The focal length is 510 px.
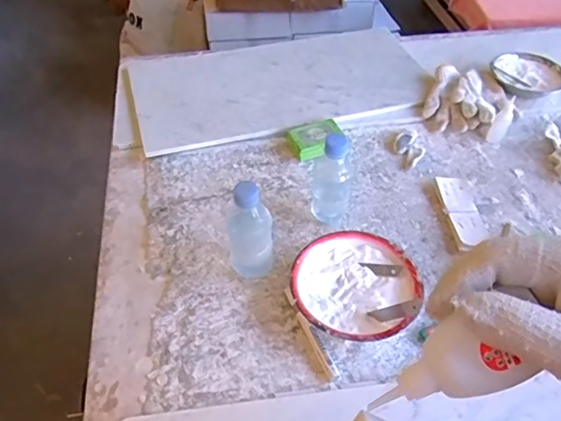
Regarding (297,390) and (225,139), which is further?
(225,139)

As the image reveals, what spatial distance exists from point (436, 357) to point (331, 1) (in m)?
1.860

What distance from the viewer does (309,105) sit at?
1043mm

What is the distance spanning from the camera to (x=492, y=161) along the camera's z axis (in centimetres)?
96.2

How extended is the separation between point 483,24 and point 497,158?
3.432ft

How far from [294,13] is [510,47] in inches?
38.90

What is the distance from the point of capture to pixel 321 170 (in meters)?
0.780

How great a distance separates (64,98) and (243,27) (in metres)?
1.099

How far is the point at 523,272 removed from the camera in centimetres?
24.9

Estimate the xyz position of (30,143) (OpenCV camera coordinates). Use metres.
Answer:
(-1.124, -0.302, 2.297)

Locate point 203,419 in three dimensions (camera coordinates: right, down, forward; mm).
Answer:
(-90, 245, 598)

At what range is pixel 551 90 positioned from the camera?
1.082 meters

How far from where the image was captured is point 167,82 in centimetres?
110.0

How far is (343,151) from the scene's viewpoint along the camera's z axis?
0.733m

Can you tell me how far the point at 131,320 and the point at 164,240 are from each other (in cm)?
14.3

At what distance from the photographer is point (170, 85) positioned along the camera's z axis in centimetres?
109.1

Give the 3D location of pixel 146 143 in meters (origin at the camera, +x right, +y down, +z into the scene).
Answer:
(-0.246, -0.124, 0.938)

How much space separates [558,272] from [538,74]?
1.016m

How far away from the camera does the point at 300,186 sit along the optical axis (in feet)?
2.923

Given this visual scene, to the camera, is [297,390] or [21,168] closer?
[297,390]

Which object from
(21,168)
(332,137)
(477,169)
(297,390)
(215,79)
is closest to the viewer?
(297,390)

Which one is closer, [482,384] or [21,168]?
[482,384]

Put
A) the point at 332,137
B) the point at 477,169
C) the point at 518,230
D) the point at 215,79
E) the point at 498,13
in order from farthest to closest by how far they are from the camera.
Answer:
the point at 498,13 → the point at 215,79 → the point at 477,169 → the point at 518,230 → the point at 332,137
